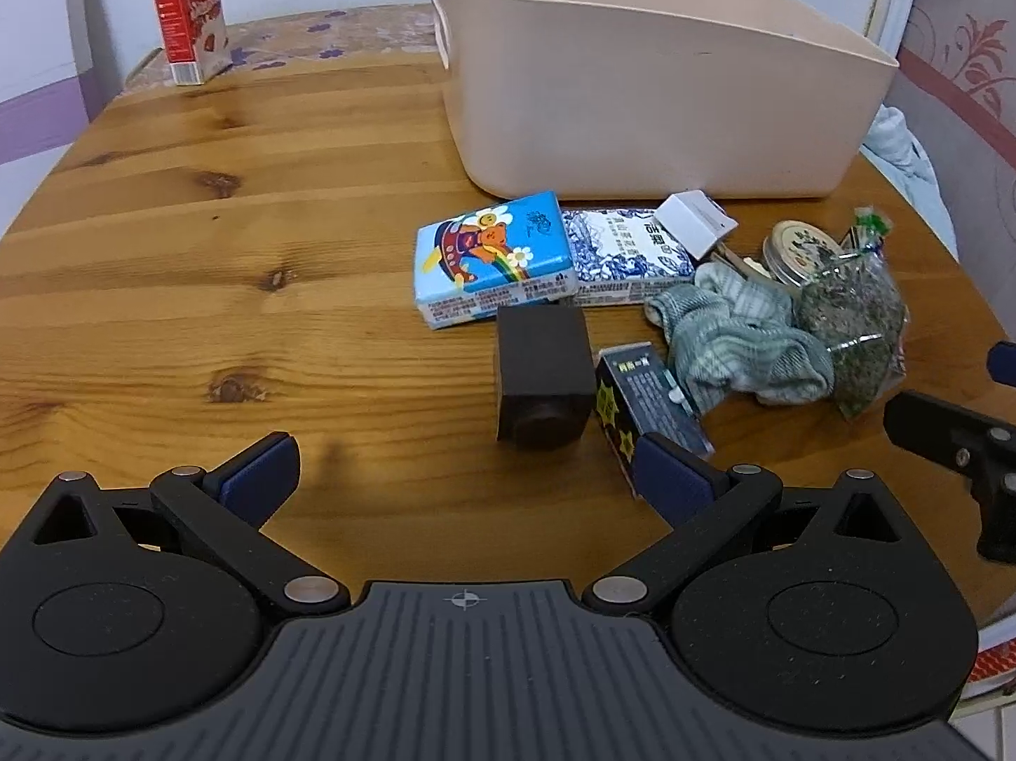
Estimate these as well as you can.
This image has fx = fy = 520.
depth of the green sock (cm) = 16.6
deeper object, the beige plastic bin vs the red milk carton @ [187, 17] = red milk carton
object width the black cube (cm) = 3.2
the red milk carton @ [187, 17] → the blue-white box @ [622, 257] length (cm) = 42.7
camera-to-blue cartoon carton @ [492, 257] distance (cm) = 20.8
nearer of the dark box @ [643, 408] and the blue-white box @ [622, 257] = dark box
